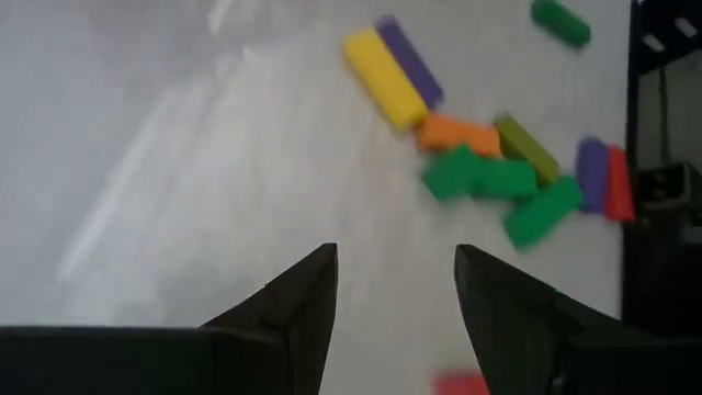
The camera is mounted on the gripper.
Prompt: Which is at a greater distance from the camera, point <303, 223> or point <246, 343>? Answer in a sentence.
Response: Point <303, 223> is the farther one.

Prompt: how far away is point <520, 144> from the camera in this shot
Tell me briefly.
Response: Around 300 millimetres.

Prompt: Depth to point <420, 103>, please. Answer in a sentence.
Response: I'd say 264 millimetres.

Prompt: is point <391, 154> nearer to camera compared to point <128, 142>
Response: no

